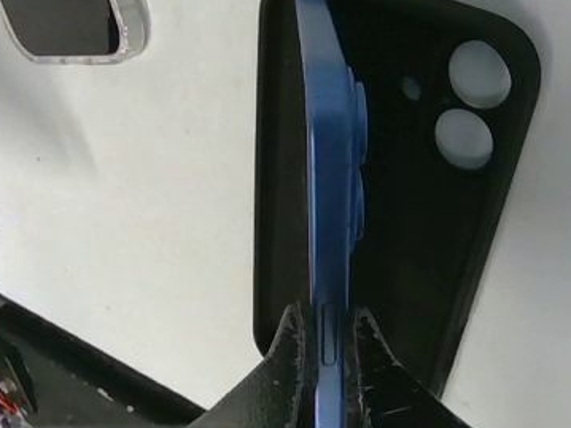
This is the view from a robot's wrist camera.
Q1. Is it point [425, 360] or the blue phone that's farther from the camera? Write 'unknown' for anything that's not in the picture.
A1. point [425, 360]

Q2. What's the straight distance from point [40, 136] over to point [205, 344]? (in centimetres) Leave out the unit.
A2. 12.4

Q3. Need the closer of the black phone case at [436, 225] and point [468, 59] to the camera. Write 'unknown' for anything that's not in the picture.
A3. point [468, 59]

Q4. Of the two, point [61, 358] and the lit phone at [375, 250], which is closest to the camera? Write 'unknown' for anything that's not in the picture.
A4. unknown

